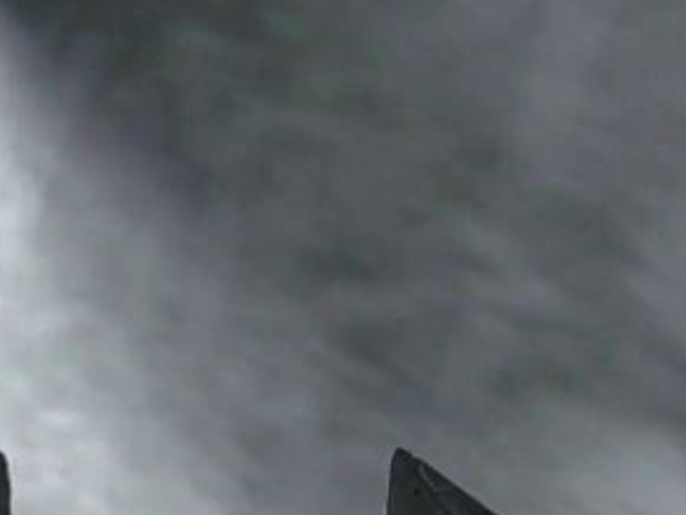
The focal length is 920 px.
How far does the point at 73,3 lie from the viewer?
0.358 m

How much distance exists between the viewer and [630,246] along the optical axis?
17.4cm

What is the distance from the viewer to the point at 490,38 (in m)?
0.201

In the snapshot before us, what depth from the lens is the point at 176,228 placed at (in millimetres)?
295

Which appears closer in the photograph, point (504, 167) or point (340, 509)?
point (504, 167)

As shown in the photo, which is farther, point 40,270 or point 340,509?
point 40,270

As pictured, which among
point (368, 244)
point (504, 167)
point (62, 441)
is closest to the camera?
point (504, 167)

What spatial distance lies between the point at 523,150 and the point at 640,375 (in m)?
0.051

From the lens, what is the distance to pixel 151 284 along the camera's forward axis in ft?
1.005

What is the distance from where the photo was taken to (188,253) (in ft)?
0.945

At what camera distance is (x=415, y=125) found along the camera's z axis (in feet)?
0.708

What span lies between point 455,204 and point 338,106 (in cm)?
4.8

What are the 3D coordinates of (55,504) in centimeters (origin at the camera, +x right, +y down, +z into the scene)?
(-11.9, 10.2, 36.4)

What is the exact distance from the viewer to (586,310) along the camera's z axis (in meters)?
0.180

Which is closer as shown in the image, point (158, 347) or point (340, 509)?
point (340, 509)

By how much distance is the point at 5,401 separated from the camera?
405mm

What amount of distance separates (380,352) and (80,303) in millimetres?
167

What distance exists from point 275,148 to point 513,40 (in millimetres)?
81

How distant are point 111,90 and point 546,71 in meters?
0.189

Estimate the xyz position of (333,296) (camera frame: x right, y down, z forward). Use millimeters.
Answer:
(-3, 10, 235)

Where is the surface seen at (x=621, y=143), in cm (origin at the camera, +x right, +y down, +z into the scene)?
(5.0, -2.0, 17.6)

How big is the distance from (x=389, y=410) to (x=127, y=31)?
17.9cm

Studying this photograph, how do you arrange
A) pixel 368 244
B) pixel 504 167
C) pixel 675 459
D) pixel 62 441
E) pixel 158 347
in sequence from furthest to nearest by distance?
pixel 62 441
pixel 158 347
pixel 368 244
pixel 504 167
pixel 675 459
